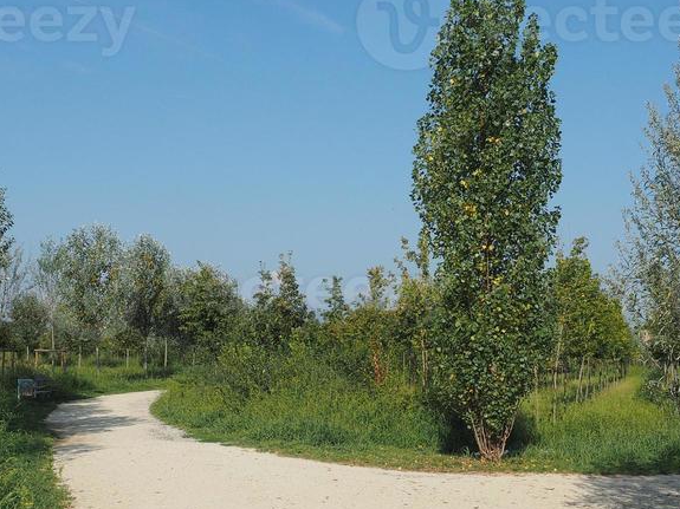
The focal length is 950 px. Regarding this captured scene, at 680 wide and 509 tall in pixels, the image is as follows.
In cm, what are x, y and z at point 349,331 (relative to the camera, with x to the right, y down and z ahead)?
(24, 177, 2170)

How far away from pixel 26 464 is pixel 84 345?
3107 centimetres

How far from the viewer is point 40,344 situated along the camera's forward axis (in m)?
38.8

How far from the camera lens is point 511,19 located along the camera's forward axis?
1474cm

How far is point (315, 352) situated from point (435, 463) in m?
8.15

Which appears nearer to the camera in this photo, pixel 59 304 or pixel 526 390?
pixel 526 390

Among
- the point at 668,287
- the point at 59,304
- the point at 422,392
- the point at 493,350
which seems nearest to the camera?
the point at 668,287

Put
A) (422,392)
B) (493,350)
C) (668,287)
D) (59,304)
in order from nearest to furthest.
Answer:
1. (668,287)
2. (493,350)
3. (422,392)
4. (59,304)

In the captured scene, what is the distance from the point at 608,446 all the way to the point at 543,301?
8.75 ft

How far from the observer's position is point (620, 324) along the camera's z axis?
1047 inches

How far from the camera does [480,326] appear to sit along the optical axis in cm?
1416

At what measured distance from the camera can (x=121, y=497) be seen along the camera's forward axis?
1132cm

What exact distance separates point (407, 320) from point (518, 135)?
6.89 meters

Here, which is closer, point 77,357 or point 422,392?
point 422,392

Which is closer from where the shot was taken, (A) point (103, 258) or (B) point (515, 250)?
(B) point (515, 250)

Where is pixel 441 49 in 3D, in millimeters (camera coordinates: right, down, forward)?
(1588, -3147, 14916)

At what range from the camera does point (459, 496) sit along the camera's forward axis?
38.4ft

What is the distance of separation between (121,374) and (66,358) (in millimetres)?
4744

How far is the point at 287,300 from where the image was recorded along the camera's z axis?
87.0 feet

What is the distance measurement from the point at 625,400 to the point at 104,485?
1312 cm

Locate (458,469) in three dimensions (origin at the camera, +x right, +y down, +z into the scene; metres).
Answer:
(1.77, 3.21, 13.90)

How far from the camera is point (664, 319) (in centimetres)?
846

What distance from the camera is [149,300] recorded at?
4074cm
